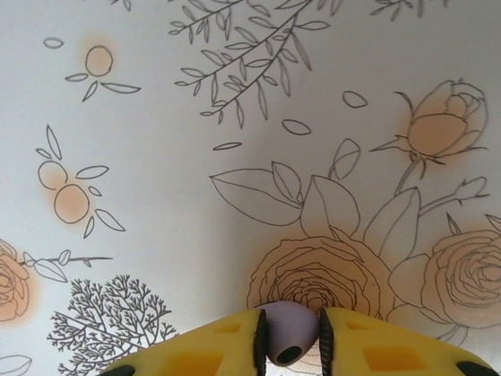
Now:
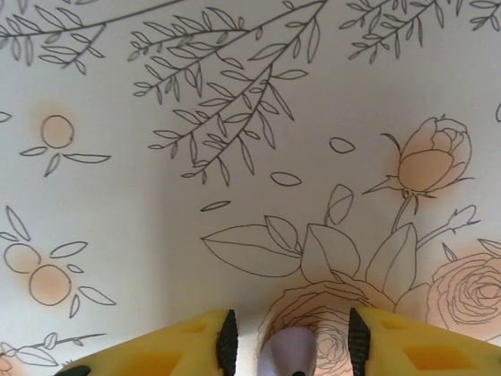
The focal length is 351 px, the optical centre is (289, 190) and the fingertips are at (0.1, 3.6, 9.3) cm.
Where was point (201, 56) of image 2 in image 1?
[233, 1]
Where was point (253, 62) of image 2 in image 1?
[279, 11]
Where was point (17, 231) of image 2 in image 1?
[52, 149]
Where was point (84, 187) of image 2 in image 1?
[114, 114]
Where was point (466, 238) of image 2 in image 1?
[473, 211]
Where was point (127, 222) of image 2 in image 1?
[146, 153]
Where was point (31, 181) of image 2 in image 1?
[71, 105]
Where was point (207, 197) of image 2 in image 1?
[221, 137]
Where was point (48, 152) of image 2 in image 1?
[89, 79]
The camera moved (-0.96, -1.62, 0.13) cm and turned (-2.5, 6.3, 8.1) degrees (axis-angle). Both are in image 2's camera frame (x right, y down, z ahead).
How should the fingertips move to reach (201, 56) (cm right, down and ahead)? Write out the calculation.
Same point in image 1: (233, 1)
Lens distortion: small
Corrected for the turn = (233, 1) rotated by (2.5, -6.3, -8.1) degrees = (162, -12)
Disparity in y = -12 - 56 = -68 px
Pixels from centre = -12 - 190 = -202 px
Depth = (focal length * move down - pixels from centre * move ahead) / disparity = (351 * (-1.62) - (-202) * 0.13) / (-68) = (-568.62 - (-26.26)) / (-68) = -542.36 / (-68) = 8.0 cm
Right of the camera = (x - centre x) * depth / focal length = (201 - 289) * 8.0 / 351 = -2.0 cm
Down from the camera = (y - centre y) * depth / focal length = (56 - 190) * 8.0 / 351 = -3.1 cm
From the fingertips = (right, down, depth) - fingertips = (-2.0, -3.1, 8.0) - (0.1, 3.6, 9.3) = (-2.1, -6.7, -1.3) cm
Would closing now pinch that exact spot? no
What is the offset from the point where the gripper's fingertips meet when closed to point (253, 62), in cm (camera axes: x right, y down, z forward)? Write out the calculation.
Same point in image 1: (279, 11)
Lens distortion: small
Corrected for the turn = (279, 11) rotated by (2.5, -6.3, -8.1) degrees = (212, -5)
Disparity in y = -5 - 62 = -67 px
Pixels from centre = -5 - 190 = -195 px
Depth = (focal length * move down - pixels from centre * move ahead) / disparity = (351 * (-1.62) - (-195) * 0.13) / (-67) = (-568.62 - (-25.35)) / (-67) = -543.27 / (-67) = 8.1 cm
Right of the camera = (x - centre x) * depth / focal length = (253 - 289) * 8.1 / 351 = -0.8 cm
Down from the camera = (y - centre y) * depth / focal length = (62 - 190) * 8.1 / 351 = -3.0 cm
From the fingertips = (right, down, depth) - fingertips = (-0.8, -3.0, 8.1) - (0.1, 3.6, 9.3) = (-0.9, -6.6, -1.2) cm
Would closing now pinch that exact spot? no
